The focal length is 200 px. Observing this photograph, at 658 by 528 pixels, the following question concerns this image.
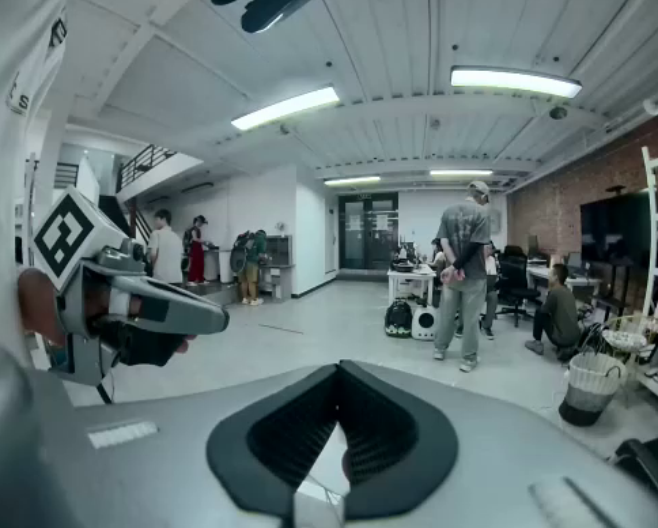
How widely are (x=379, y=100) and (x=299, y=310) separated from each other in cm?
318.2

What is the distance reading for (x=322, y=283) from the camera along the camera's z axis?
5064 mm

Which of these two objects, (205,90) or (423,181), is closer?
(205,90)

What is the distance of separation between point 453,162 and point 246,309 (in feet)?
15.26

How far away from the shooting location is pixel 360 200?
5.37 metres

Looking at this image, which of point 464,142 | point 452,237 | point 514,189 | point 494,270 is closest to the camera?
point 452,237

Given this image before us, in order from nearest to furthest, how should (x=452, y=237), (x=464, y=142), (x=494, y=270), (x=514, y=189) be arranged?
(x=452, y=237) → (x=494, y=270) → (x=464, y=142) → (x=514, y=189)

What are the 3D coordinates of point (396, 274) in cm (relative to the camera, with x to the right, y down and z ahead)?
(82.0, 12.5, 242.8)

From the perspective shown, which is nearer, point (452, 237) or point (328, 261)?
point (452, 237)

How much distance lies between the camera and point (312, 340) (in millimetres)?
2278

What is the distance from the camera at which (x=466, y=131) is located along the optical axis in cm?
240.4

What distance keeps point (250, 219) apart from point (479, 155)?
471.2cm

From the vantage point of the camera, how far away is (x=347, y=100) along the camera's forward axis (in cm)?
203.8

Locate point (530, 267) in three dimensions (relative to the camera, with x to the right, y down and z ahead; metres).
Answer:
(3.332, 0.057, 2.538)

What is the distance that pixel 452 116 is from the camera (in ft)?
7.01

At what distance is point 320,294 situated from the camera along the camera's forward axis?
427.6 centimetres

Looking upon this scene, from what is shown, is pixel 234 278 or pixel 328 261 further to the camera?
pixel 328 261

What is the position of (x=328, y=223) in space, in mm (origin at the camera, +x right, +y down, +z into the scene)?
(-22, -1018, 5155)

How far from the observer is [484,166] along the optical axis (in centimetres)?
312.0

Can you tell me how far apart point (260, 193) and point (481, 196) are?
12.589ft

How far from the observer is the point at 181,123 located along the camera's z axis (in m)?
2.10

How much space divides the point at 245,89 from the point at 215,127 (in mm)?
923

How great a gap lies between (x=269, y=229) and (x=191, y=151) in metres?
1.97
